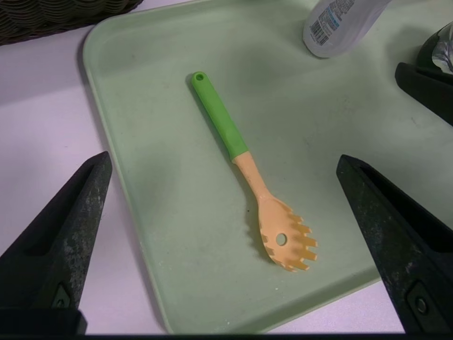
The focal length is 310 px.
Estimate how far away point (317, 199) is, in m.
0.255
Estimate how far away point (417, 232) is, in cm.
8.4
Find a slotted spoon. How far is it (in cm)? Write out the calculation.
Position in the image: (250, 170)
Edges: (191, 83), (306, 269)
Apparent size = √((306 − 191)² + (269 − 83)²) = 219 px
True size ≈ 17.0 cm
Distance = focal length × true size / apparent size = 310 × 17.0 / 219 = 24.1 cm
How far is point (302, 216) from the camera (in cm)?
25.0
